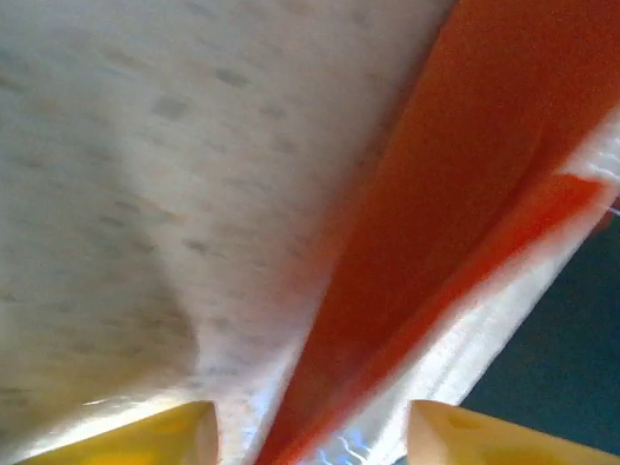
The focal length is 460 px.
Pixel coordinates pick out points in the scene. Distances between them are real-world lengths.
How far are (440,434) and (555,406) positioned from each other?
55.2 cm

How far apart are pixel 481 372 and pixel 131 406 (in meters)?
0.499

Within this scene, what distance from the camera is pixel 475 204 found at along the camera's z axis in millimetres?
106

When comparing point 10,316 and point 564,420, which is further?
point 564,420

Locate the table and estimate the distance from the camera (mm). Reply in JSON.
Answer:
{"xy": [104, 143], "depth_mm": 51}

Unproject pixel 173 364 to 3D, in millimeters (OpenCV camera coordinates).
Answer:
(-25, 24, 82)

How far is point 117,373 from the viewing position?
0.237ft

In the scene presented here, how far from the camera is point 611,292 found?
20.96 inches

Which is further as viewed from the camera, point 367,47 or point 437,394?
point 437,394

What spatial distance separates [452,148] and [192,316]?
6.2 centimetres

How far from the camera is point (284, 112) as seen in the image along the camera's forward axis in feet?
0.224

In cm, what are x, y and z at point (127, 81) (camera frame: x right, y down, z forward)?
(-1.9, -1.6, 4.9)

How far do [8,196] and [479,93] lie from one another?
0.083m

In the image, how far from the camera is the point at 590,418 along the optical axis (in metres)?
0.509

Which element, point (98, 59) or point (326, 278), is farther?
point (326, 278)

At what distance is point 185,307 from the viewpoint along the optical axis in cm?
7.6

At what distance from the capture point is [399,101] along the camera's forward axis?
8.9cm

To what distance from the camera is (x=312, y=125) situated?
74 mm
